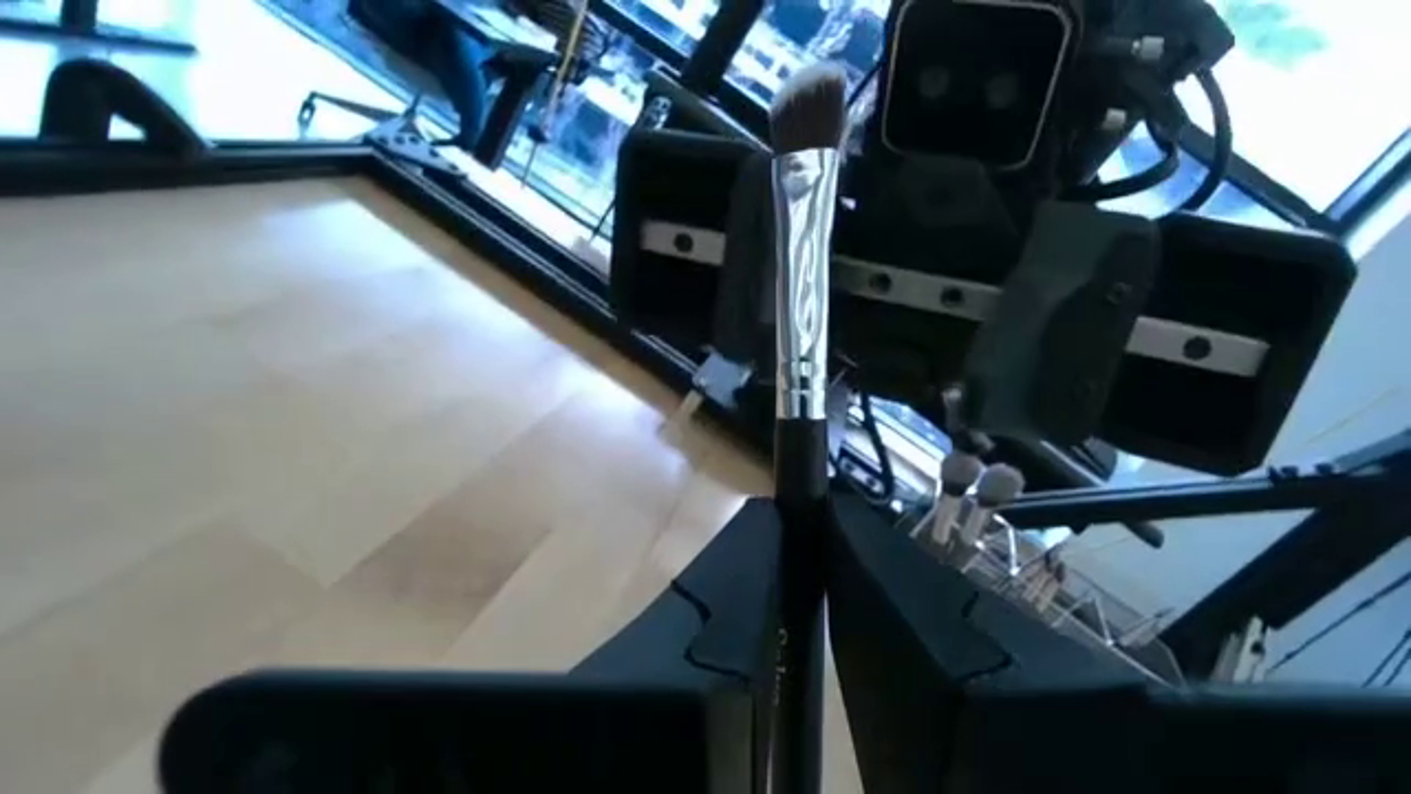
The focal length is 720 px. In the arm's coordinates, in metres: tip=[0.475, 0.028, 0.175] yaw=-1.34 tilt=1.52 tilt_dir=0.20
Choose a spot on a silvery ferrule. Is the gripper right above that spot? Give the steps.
Silvery ferrule: at (799, 309)
Going straight down, the gripper lands at: (779, 528)
Gap right in the picture ≈ -0.017 m, ignoring height (the point only appears right of the landing spot because of the viewpoint)
Gap up in the picture ≈ 0.008 m
Picture right, in the arm's axes = (cos(yaw), sin(yaw)) = (cos(-1.34), sin(-1.34)) = (0.229, -0.973)
Picture up, in the arm's axes = (-sin(yaw), cos(yaw)) = (0.973, 0.229)
Move = gap right · picture right + gap up · picture up = -0.017 · (0.229, -0.973) + 0.008 · (0.973, 0.229) = (0.004, 0.018) m
Target = tip + move = (0.475, 0.028) + (0.004, 0.018) = (0.479, 0.046) m
Distance to move = √(0.004² + 0.018²) = 0.018 m
Lined up (within 0.02 m)? 0.018 < 0.02, so yes
